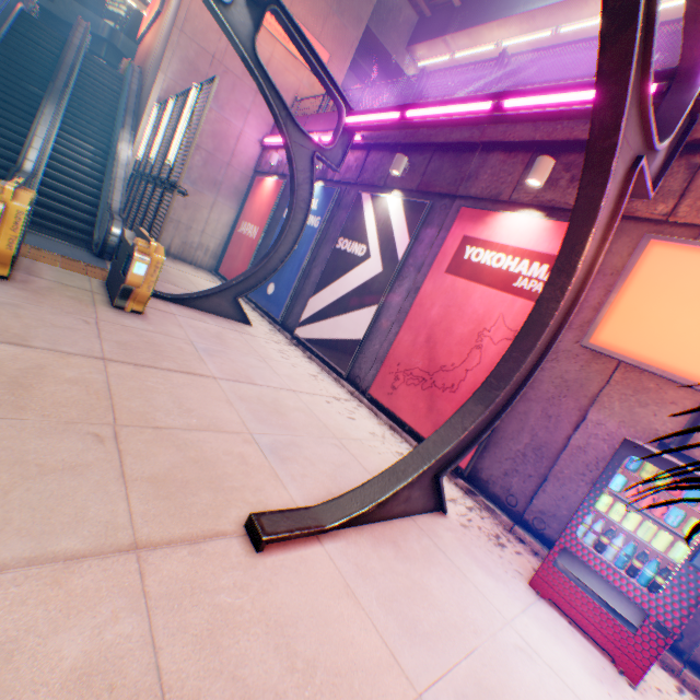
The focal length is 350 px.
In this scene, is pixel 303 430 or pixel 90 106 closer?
pixel 303 430

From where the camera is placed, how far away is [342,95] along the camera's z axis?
869 centimetres

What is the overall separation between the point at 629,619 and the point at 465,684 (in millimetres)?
2147

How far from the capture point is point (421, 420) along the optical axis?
6.62 m

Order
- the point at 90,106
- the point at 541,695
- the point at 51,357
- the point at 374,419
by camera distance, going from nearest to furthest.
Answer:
the point at 541,695
the point at 51,357
the point at 374,419
the point at 90,106

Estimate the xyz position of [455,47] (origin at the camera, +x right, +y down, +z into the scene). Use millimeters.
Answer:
(4787, -13717, 15875)

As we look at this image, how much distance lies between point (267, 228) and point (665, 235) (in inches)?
459

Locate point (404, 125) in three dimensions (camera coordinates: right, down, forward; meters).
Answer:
(1.15, -4.79, 7.46)

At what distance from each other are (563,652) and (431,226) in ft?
23.1

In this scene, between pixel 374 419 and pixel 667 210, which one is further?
pixel 374 419

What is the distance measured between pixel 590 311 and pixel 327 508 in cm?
468

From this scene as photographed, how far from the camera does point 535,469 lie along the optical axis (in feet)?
17.2

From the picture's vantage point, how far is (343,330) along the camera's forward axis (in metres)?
8.73

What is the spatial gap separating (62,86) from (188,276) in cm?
678

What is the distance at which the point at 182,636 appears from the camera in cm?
201

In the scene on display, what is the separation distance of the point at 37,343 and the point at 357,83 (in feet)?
70.2

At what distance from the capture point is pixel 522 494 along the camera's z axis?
17.4ft

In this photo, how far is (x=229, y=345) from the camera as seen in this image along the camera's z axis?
7379mm

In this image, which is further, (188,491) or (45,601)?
(188,491)

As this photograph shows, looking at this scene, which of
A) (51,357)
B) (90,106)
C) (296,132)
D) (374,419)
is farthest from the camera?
(90,106)

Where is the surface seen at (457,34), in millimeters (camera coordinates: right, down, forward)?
(4658, -13643, 15133)

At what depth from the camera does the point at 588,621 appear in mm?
3650

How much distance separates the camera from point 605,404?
4.82 meters
